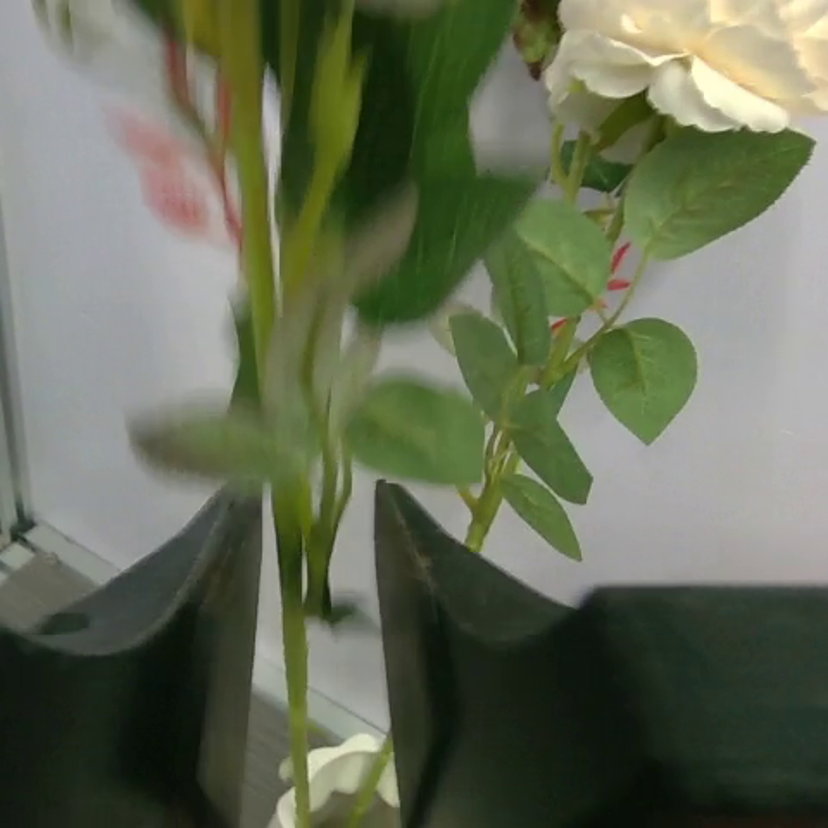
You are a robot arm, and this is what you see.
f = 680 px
<question>Is the cream rose at 720,64 positioned to the left or right of the gripper in this frame?
(a) left
(b) right</question>
<answer>b</answer>
<question>Give me the range from the camera to the cream rose at 720,64.
(a) 163 mm
(b) 89 mm</question>
<answer>a</answer>
